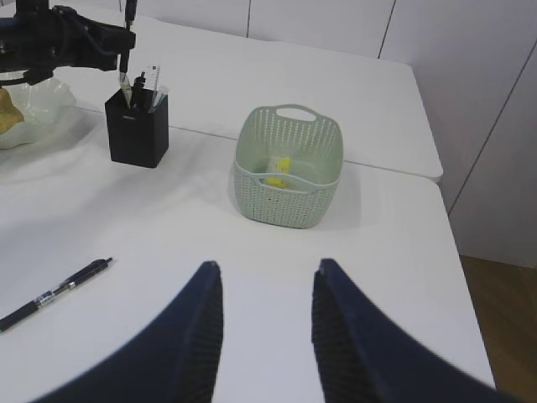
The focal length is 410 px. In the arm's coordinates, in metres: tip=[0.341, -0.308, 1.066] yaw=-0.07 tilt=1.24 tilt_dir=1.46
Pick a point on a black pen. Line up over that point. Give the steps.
Black pen: pixel (99, 264)
Going straight down, the gripper lands: below the picture
Offset right in the picture ≈ -0.154 m
Offset up in the picture ≈ 0.228 m
Picture right, in the arm's axes = (cos(yaw), sin(yaw)) = (cos(-0.07), sin(-0.07)) = (0.998, -0.070)
Picture up, in the arm's axes = (-sin(yaw), cos(yaw)) = (0.070, 0.998)
Move = offset right × picture right + offset up × picture up = -0.154 × (0.998, -0.070) + 0.228 × (0.070, 0.998) = (-0.138, 0.238) m
New position = tip + move = (0.341, -0.308) + (-0.138, 0.238) = (0.203, -0.070) m
Length of the move = √((-0.138)² + 0.238²) = 0.275 m
Lined up before the move (within 0.02 m)? 0.275 ≥ 0.02, so no
